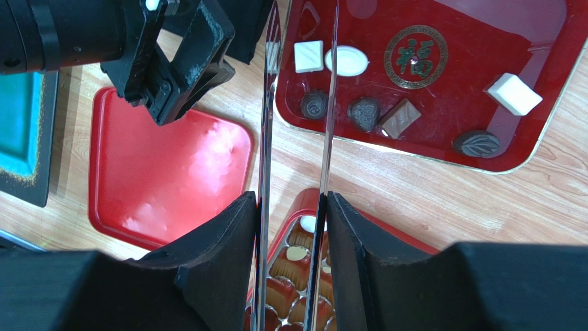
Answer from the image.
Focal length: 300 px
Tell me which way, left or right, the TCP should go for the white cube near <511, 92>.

right

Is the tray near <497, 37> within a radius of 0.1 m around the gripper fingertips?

nope

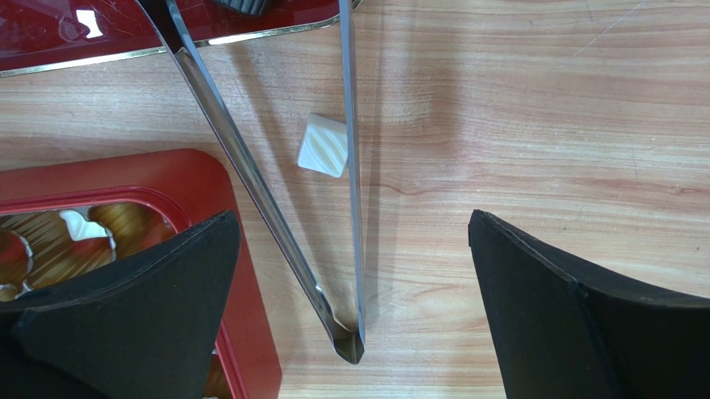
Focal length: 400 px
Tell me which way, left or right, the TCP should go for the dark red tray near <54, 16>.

left

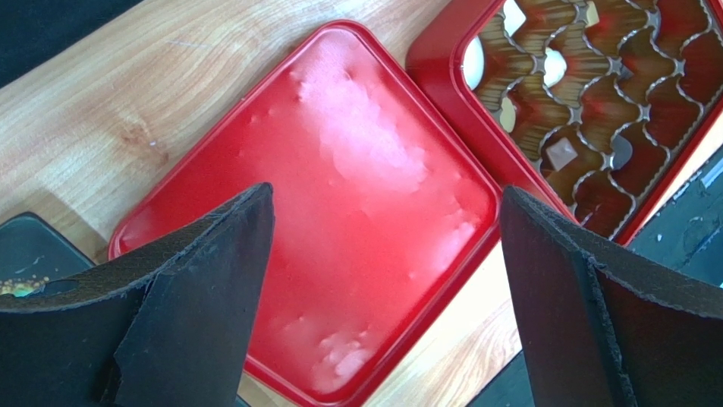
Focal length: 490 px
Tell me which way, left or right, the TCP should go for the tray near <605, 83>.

right

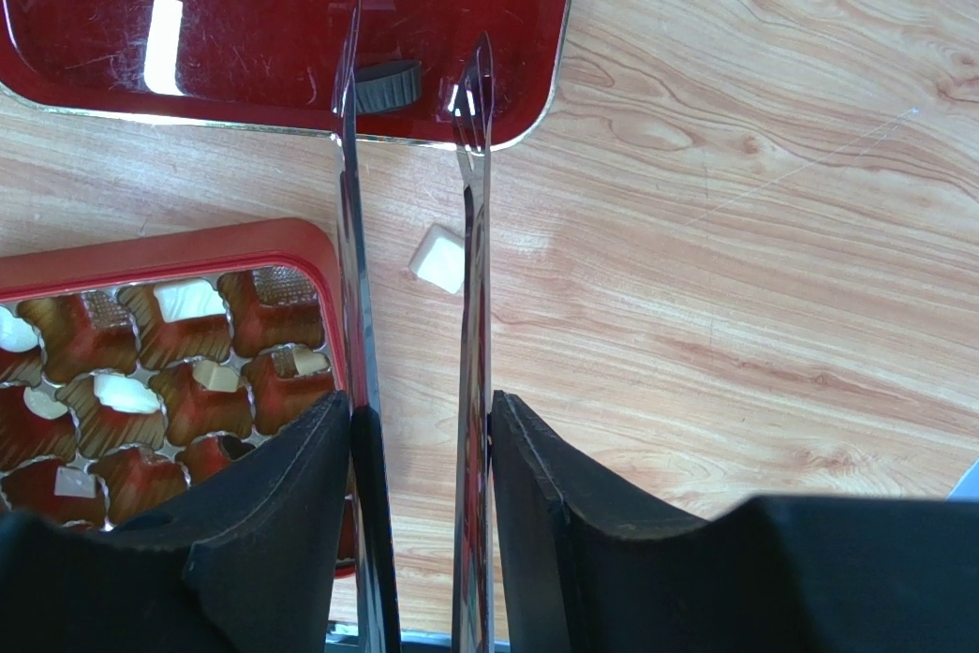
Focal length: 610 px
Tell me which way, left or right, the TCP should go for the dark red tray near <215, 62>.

left

